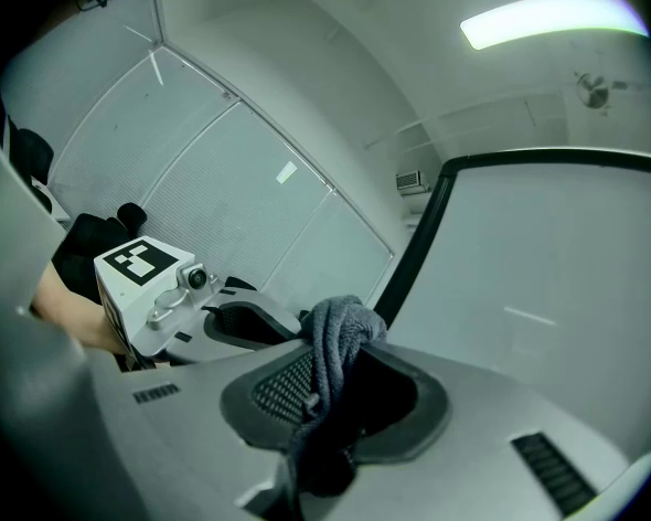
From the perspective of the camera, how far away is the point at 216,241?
3.644ft

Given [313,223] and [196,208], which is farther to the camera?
[313,223]

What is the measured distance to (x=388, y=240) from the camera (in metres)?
1.894

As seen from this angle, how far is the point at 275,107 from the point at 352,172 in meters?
0.908

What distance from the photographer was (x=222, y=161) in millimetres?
1017

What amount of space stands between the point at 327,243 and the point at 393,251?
0.930 m

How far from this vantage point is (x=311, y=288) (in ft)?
5.050

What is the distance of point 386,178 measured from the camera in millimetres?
1711

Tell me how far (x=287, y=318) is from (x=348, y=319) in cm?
6.1

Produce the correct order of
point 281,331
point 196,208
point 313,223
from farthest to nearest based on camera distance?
point 313,223 → point 196,208 → point 281,331

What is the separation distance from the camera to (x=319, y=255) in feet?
4.977

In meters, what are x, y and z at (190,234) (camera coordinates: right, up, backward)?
(-0.963, 0.180, -1.014)

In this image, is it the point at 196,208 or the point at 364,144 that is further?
the point at 364,144

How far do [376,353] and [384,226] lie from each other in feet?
6.304

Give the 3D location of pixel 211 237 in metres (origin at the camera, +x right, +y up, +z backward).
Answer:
(-0.828, 0.161, -1.088)

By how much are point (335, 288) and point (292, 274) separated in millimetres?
482

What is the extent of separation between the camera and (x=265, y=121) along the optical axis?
1074 mm

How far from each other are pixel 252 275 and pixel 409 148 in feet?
7.102

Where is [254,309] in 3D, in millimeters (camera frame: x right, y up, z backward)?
(-60, -41, -133)

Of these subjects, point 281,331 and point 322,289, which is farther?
point 322,289

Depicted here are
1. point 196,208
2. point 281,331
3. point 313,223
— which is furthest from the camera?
point 313,223

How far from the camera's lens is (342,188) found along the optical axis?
1.484 metres

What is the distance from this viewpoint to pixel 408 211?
197.4 centimetres
